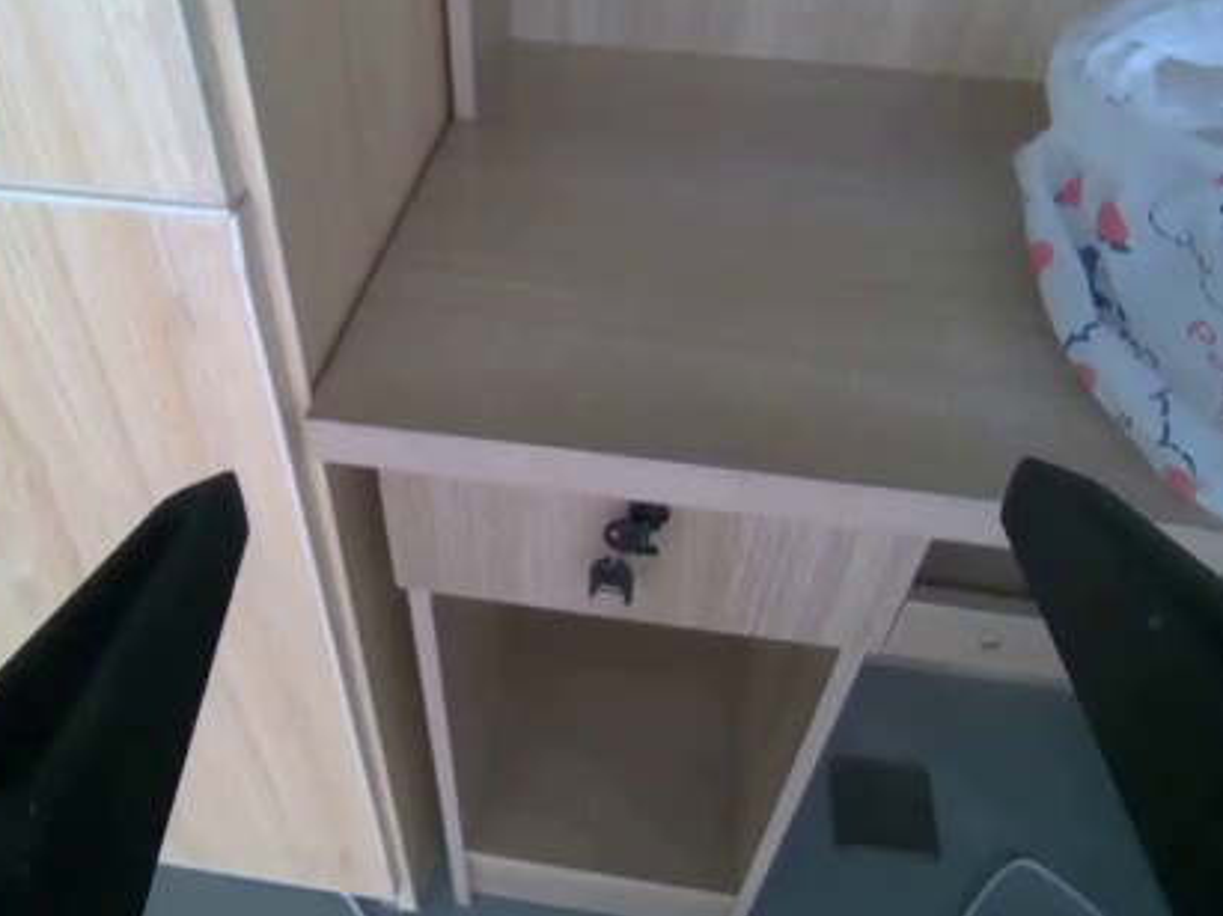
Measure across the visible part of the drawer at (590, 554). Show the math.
Physical size: about 25.3 cm
Edges: (387, 528), (847, 588)
Apparent size = sqrt((847 - 387)^2 + (588 - 528)^2) = 464 px
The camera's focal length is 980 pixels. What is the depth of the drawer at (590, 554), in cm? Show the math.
Depth = focal length * physical size / apparent size = 980 * 25.3 / 464 = 53.4 cm
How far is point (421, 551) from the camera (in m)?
0.555
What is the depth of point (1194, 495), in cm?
42.8
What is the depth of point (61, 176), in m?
0.397
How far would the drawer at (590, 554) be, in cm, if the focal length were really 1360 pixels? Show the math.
Depth = focal length * physical size / apparent size = 1360 * 25.3 / 464 = 74.2 cm
